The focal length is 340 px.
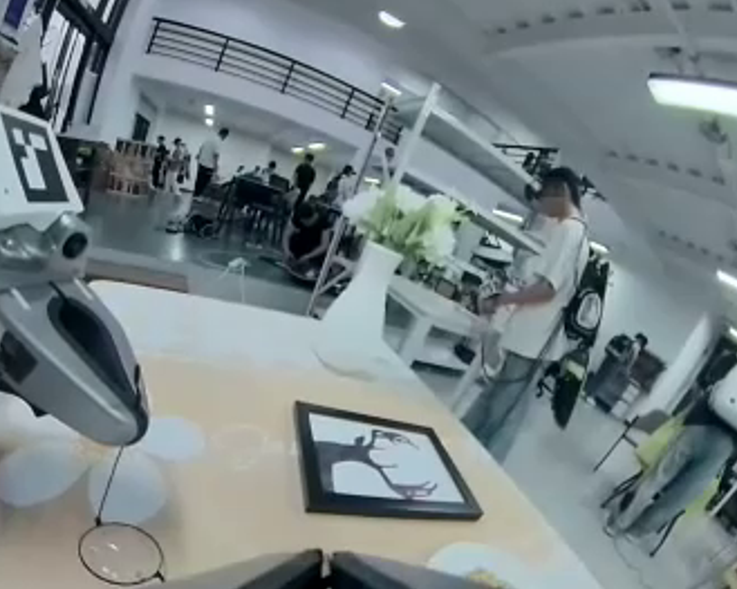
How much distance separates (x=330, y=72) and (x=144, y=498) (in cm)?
626.6

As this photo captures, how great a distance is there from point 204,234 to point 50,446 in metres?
3.54

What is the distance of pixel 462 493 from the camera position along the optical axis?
0.33 meters

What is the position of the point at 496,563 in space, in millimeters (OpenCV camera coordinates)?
(129, 243, 242)

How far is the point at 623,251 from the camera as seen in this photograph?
15.866 feet

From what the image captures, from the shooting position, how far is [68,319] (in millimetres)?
150

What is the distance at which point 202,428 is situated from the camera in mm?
282

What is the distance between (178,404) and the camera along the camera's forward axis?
0.30m

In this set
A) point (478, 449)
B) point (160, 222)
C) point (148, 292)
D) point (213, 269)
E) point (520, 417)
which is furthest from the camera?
point (160, 222)

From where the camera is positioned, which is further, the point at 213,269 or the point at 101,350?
the point at 213,269

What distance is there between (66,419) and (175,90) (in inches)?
232.13

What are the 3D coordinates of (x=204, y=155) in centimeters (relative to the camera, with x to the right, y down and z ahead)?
(-205.7, -189.6, 412.8)

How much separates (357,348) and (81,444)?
0.39 m

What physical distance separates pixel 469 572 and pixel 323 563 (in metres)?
0.24

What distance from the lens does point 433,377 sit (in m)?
2.98

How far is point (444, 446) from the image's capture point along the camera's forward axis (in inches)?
16.91

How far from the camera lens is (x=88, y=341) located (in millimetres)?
156

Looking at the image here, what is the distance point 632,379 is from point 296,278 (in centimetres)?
527.2

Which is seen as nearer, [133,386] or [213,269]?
[133,386]

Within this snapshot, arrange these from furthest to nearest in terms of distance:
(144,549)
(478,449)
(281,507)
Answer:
1. (478,449)
2. (281,507)
3. (144,549)

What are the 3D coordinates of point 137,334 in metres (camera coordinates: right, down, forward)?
(-0.306, 0.040, 0.388)

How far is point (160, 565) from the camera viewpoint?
0.467 feet

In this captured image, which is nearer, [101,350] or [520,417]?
[101,350]
